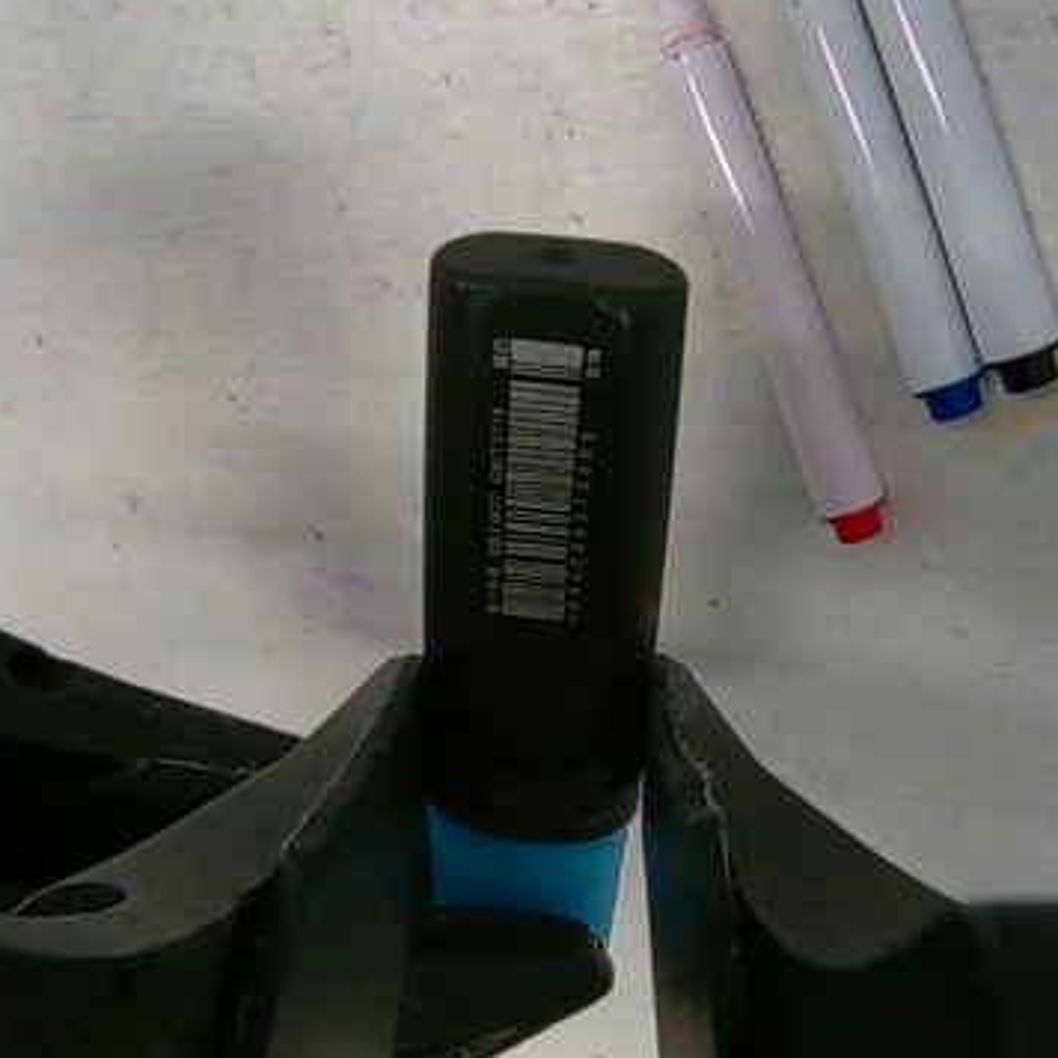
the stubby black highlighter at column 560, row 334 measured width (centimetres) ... 2.5
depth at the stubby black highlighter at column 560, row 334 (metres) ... 0.109
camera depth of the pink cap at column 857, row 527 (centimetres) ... 16.9
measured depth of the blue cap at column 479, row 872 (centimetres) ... 14.8
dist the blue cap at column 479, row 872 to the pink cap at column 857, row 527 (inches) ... 2.8
